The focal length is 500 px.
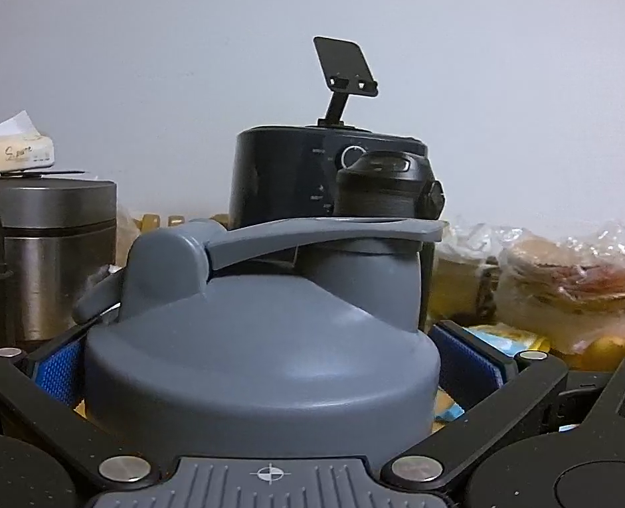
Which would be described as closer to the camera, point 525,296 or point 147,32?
point 525,296

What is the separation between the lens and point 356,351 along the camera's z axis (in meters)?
0.10

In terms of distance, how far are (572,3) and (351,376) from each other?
139.3 centimetres

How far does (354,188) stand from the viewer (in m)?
0.32

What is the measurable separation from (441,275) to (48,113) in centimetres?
82.0

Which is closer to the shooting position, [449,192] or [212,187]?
[212,187]

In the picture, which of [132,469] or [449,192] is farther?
[449,192]

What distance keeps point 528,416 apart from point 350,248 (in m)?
0.05

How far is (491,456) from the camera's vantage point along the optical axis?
0.219 ft

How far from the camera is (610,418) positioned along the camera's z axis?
0.229ft

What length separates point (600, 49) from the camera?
1.11 meters

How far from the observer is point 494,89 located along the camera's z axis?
1.06 meters

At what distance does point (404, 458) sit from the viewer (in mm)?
68

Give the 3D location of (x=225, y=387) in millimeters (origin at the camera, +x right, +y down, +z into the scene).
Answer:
(-15, 24, 86)

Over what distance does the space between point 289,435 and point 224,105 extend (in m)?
0.95

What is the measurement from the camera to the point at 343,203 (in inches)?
12.89

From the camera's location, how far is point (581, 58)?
43.39 inches

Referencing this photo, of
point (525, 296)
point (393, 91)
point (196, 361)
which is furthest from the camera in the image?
point (393, 91)

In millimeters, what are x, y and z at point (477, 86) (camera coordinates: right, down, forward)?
(387, -377, 1054)

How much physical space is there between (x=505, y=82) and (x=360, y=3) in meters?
0.39

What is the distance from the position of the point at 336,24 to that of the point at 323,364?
1.02 metres

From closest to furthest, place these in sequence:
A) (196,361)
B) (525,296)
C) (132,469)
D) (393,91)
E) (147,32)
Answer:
(132,469)
(196,361)
(525,296)
(147,32)
(393,91)

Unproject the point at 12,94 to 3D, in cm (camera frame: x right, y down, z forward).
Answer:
(-62.7, -32.6, 86.0)
